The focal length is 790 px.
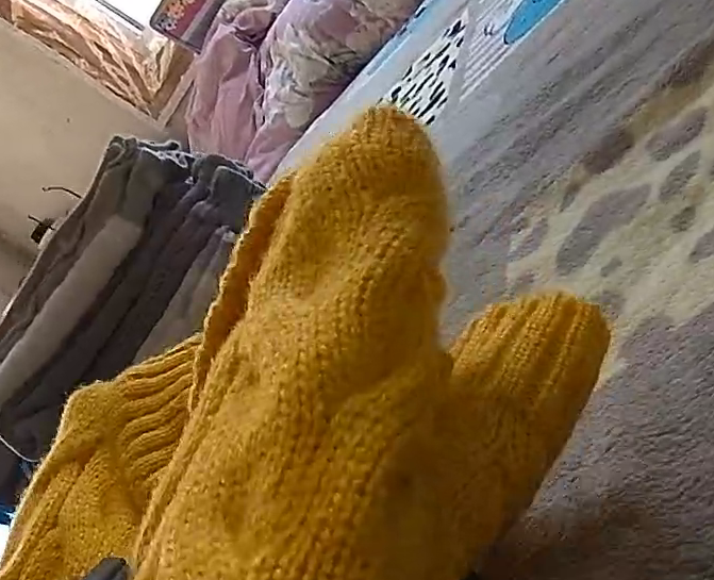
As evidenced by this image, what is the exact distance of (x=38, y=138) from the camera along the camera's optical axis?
2.09 m

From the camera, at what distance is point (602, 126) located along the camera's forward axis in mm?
333

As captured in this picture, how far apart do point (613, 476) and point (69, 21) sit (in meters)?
2.00

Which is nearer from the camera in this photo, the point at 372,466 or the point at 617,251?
the point at 372,466

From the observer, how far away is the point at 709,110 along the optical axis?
0.880ft

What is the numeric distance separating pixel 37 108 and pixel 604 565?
215.6 cm

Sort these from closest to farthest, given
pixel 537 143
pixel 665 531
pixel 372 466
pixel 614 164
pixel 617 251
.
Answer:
pixel 372 466 → pixel 665 531 → pixel 617 251 → pixel 614 164 → pixel 537 143

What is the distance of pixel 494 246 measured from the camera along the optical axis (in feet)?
1.17

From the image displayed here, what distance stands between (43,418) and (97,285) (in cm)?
10.2

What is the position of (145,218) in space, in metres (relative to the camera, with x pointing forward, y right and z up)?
(0.519, -0.141, 0.050)

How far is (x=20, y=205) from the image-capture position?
7.383 ft

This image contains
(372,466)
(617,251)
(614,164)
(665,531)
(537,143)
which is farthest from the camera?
(537,143)

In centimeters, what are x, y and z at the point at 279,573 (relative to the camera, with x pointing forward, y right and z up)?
(8.9, -0.9, -3.3)

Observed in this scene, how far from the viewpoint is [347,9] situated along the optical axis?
1.33 m

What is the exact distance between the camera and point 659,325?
0.22m

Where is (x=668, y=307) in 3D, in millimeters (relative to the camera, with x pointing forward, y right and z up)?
(222, 92, -3)

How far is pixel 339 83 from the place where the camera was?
137.2 centimetres

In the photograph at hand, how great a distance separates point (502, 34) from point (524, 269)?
361 mm

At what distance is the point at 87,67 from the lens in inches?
76.31

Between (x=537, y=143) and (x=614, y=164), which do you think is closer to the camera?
(x=614, y=164)

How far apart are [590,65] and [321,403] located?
1.119 feet

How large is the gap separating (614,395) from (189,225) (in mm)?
356

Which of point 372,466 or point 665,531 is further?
point 665,531
